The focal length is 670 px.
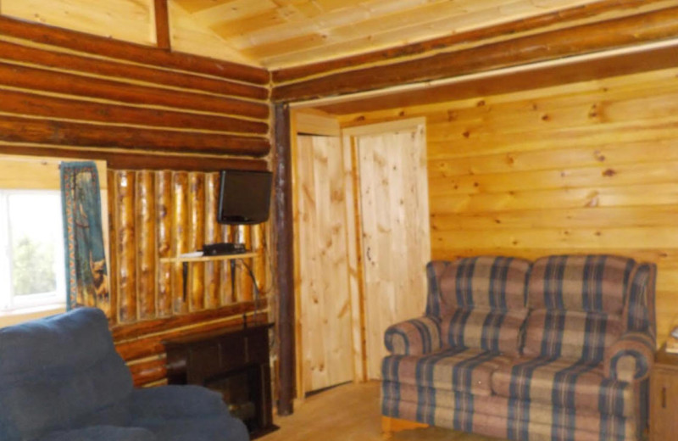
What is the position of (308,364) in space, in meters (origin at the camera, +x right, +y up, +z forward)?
(-0.24, -1.12, 5.21)

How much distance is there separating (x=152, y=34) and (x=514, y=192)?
2632 millimetres

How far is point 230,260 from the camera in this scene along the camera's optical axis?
14.8ft

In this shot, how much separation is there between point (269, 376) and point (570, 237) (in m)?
2.22

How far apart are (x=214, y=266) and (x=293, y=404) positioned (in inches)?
48.3

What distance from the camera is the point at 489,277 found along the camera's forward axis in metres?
4.40

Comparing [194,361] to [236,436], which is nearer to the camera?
[236,436]

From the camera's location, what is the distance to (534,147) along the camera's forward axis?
459 cm

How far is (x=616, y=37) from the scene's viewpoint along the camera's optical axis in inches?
130

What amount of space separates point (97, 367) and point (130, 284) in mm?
840

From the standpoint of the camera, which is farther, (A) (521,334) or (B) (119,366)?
(A) (521,334)

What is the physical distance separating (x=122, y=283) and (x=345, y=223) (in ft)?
7.02

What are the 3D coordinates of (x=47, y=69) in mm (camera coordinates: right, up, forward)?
(-1547, 801, 3525)

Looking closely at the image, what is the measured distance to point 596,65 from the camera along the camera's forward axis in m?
3.83

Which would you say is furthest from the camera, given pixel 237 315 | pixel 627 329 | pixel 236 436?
pixel 237 315

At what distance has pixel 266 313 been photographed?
4801 millimetres

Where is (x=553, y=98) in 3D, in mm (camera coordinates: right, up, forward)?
(1449, 820, 4488)

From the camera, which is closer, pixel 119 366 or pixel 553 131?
pixel 119 366

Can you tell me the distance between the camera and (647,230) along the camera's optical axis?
13.7 feet

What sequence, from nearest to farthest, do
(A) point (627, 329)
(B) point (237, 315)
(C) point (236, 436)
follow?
(C) point (236, 436)
(A) point (627, 329)
(B) point (237, 315)

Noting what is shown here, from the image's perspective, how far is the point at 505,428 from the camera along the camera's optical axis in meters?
3.74

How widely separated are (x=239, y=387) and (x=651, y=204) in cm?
285

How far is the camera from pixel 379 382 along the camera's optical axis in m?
5.47
